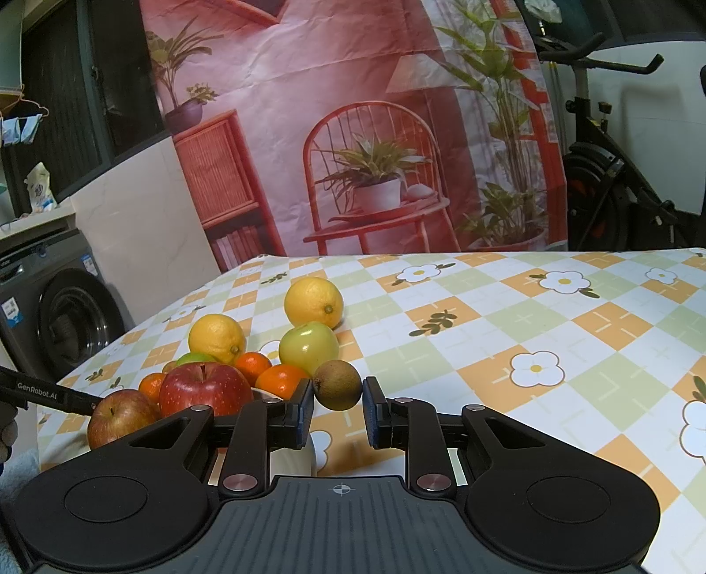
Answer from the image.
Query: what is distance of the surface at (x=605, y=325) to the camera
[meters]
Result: 0.198 m
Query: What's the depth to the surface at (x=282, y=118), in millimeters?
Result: 816 mm
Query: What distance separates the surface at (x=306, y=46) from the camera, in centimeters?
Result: 73.0 cm
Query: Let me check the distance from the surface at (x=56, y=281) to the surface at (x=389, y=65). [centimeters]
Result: 133.5 cm
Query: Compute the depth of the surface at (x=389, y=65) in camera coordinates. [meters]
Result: 0.772 m
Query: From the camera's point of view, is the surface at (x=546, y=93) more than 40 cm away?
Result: yes
